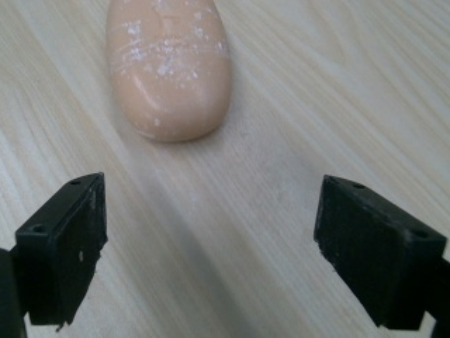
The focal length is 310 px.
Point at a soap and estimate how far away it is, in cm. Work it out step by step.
Location: (168, 66)
Edges: (108, 71), (231, 71)
Apparent size = 231 − 108 = 123 px
Actual size ≈ 5.6 cm
Depth = focal length × actual size ÷ apparent size = 310 × 5.6 ÷ 123 = 14.1 cm
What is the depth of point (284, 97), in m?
0.16
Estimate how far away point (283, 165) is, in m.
0.15
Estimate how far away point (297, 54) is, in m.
0.17
